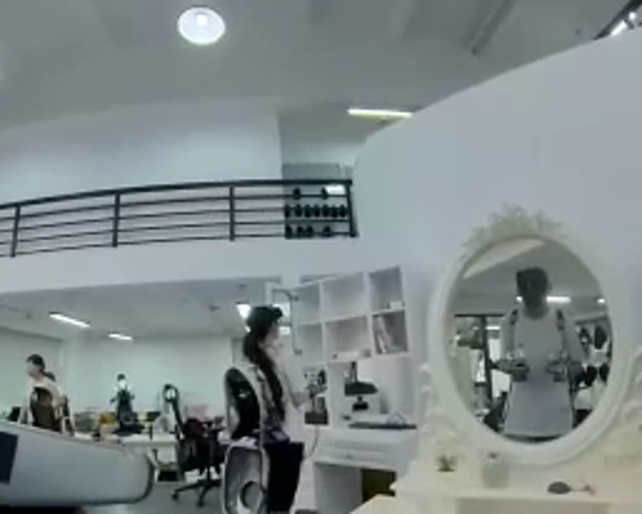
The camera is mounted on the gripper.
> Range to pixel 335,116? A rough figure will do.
557 cm
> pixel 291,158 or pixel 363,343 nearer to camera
pixel 363,343
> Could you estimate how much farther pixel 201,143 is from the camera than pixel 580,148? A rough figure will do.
362 cm
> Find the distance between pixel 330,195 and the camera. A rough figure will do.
490 cm
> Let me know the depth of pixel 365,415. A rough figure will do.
280 cm
